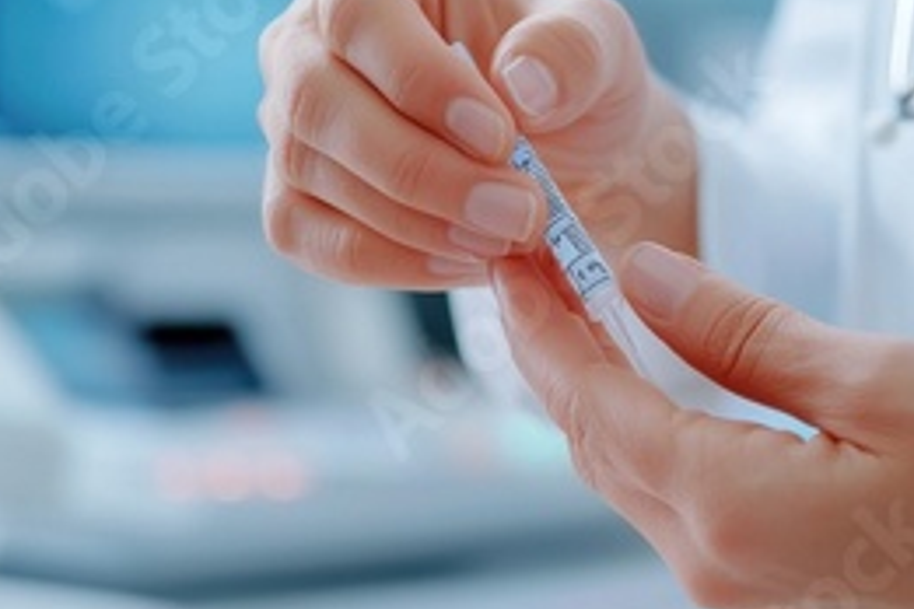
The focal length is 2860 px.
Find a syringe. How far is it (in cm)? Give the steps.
Position in the image: (579, 257)
Edge pixels: (460, 43), (649, 376)
Size in pixels = √((649 - 460)² + (376 - 43)²) = 383 px
True size ≈ 7.5 cm
Distance = focal length × true size / size in pixels = 2860 × 7.5 / 383 = 56.0 cm
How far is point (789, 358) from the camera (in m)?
0.519
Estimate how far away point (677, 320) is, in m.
0.534
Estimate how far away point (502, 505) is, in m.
0.841
